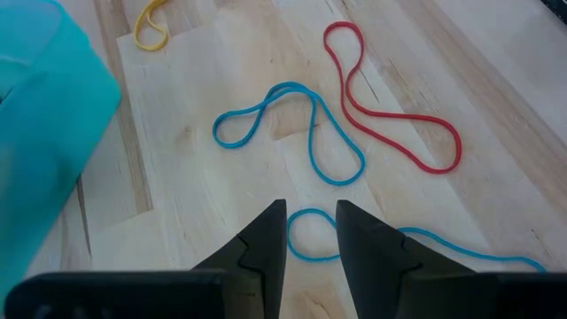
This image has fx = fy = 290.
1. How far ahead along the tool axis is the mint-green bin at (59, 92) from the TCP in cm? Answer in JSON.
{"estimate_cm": 7.0}
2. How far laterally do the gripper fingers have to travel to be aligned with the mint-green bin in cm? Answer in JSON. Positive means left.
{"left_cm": 14.0}
